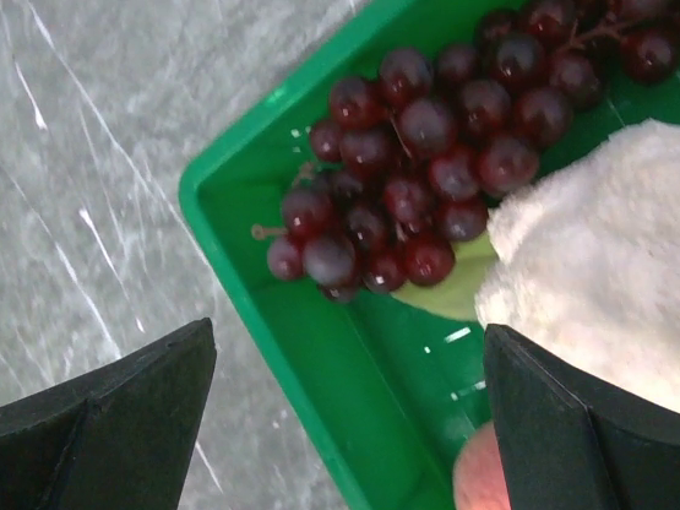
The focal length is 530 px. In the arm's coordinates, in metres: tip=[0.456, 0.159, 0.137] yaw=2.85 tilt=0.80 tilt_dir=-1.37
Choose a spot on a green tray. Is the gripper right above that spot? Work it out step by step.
Green tray: pixel (251, 270)
Going straight down, the gripper lands at: (436, 284)
Error right in the picture ≈ -0.087 m
Error up in the picture ≈ 0.000 m
Picture right, in the arm's axes = (cos(yaw), sin(yaw)) = (cos(2.85), sin(2.85)) = (-0.958, 0.287)
Picture up, in the arm's axes = (-sin(yaw), cos(yaw)) = (-0.287, -0.958)
Move = error right × picture right + error up × picture up = -0.087 × (-0.958, 0.287) + 0.000 × (-0.287, -0.958) = (0.083, -0.025) m
New position = tip + move = (0.456, 0.159) + (0.083, -0.025) = (0.539, 0.134) m
Distance to move = √(0.083² + (-0.025)²) = 0.087 m
Lined up (within 0.02 m)? 0.087 ≥ 0.02, so no
